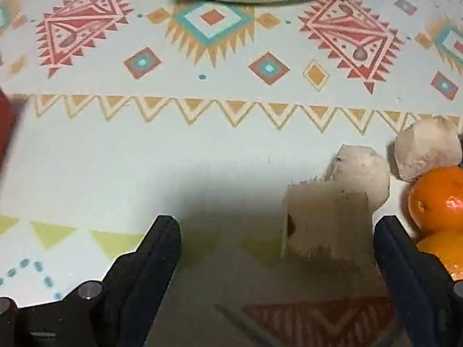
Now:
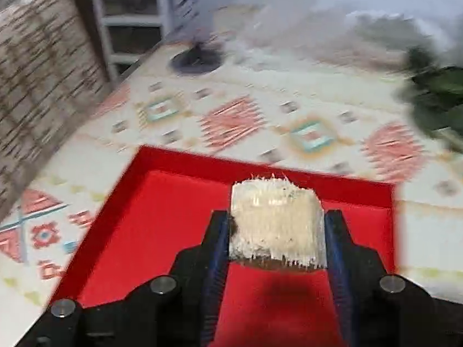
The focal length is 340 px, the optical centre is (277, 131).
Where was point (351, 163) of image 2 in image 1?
[6, 49]
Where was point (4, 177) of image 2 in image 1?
out of view
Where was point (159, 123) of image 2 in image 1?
out of view
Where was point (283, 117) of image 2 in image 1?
out of view
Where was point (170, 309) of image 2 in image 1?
on the gripper
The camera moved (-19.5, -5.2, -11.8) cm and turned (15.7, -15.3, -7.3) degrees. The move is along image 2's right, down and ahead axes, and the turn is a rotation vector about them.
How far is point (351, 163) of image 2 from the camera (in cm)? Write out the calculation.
Same point in image 1: (6, 49)
Lens distortion: too large to triangulate
Estimated depth ≈ 33.7 cm
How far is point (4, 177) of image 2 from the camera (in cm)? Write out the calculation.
Same point in image 1: out of view, so can't triangulate
Estimated depth ≈ 41.3 cm
